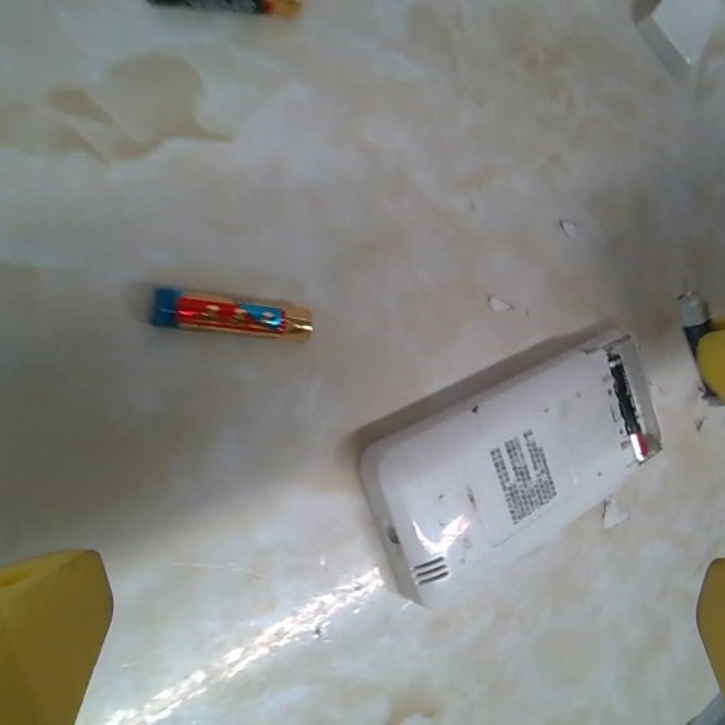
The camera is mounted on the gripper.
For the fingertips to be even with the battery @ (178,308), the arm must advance 7.2 centimeters.
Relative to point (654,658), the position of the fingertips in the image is higher.
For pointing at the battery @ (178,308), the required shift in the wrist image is up.
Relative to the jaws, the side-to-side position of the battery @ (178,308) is 5.7 centimeters to the left.
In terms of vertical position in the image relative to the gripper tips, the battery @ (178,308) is further up.
